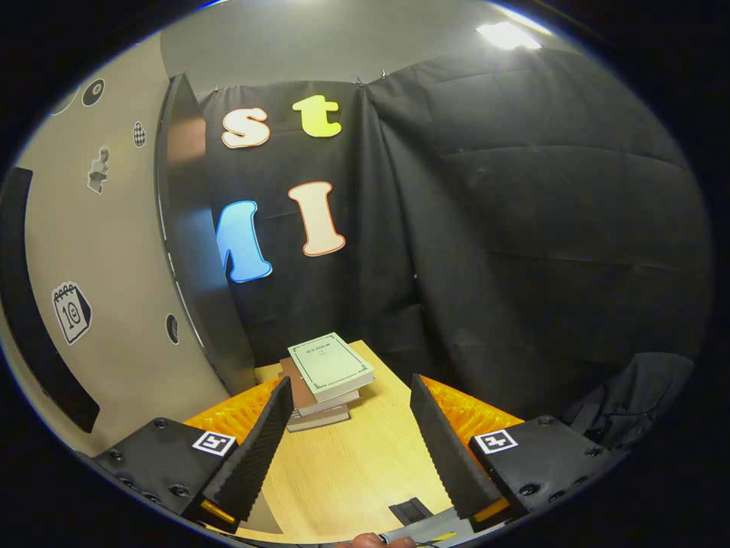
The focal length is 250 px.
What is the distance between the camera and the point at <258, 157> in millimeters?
715 millimeters
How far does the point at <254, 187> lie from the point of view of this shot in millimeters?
721 millimeters
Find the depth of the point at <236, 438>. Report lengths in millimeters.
63 millimeters
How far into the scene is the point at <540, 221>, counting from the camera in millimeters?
549 millimeters
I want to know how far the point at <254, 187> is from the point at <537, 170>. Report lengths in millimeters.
895 millimeters
